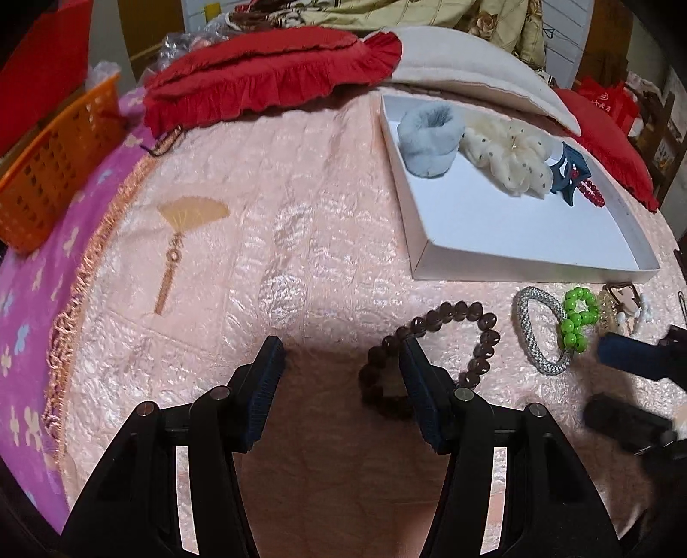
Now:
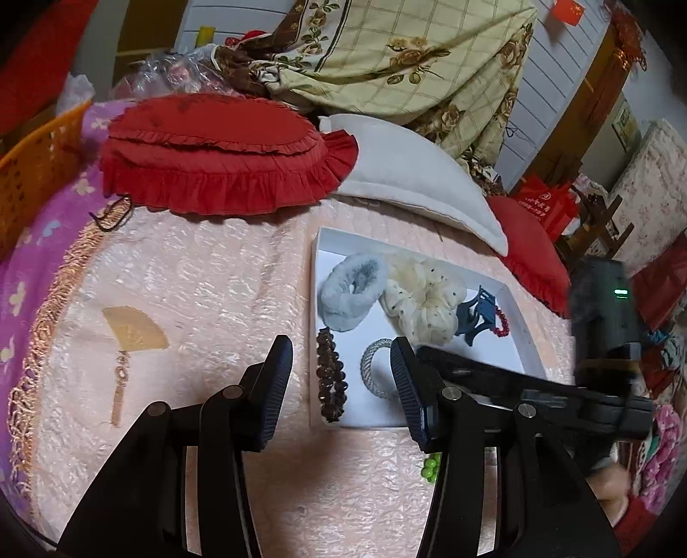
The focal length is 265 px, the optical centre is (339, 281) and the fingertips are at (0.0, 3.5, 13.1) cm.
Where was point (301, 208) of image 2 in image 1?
[359, 90]
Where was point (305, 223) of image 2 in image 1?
[366, 102]
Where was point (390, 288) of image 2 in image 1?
[471, 135]
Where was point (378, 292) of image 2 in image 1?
[460, 129]
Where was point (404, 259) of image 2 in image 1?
[478, 115]
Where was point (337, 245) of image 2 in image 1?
[404, 106]
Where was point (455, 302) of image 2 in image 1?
[543, 154]
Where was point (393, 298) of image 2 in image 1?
[477, 146]
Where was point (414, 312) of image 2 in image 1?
[504, 158]
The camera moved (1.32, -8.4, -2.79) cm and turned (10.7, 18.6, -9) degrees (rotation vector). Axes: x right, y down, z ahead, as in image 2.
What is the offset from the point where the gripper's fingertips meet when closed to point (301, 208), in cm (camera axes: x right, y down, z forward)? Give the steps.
Match in image 1: (359, 90)
Lens distortion: too large to triangulate
Estimated depth ≈ 32.2 cm
Right of the camera ≈ -4.8 cm
Down from the camera ≈ -9.1 cm
Offset = (right, down, depth) − fingertips = (-4.8, -9.1, 32.2) − (0.0, 3.5, 13.1) = (-4.8, -12.6, 19.1) cm
If I closed now, would that point be between the fingertips? no
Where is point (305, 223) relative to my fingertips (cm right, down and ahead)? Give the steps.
Match in image 1: (366, 102)
Lens distortion: too large to triangulate
Estimated depth ≈ 30.9 cm
Right of the camera ≈ -4.2 cm
Down from the camera ≈ -6.8 cm
Offset = (right, down, depth) − fingertips = (-4.2, -6.8, 30.9) − (0.0, 3.5, 13.1) = (-4.2, -10.3, 17.8) cm
If I closed now, would that point be between the fingertips? no
